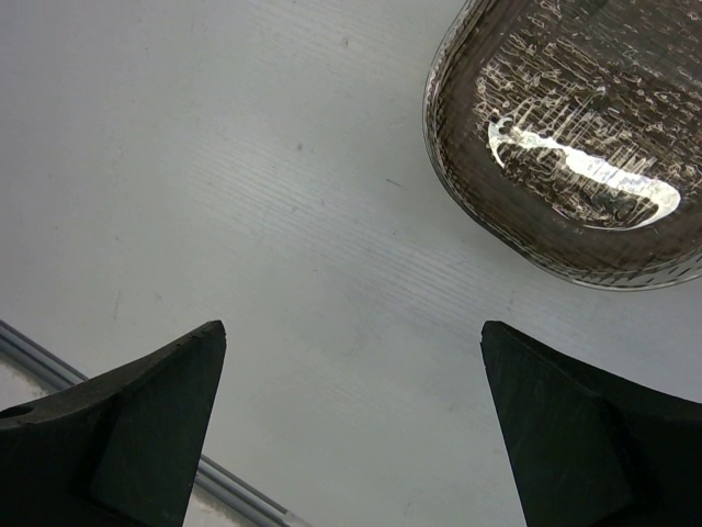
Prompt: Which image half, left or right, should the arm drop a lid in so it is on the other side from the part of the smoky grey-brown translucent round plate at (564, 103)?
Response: left

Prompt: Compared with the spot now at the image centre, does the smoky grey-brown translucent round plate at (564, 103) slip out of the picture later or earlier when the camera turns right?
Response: later

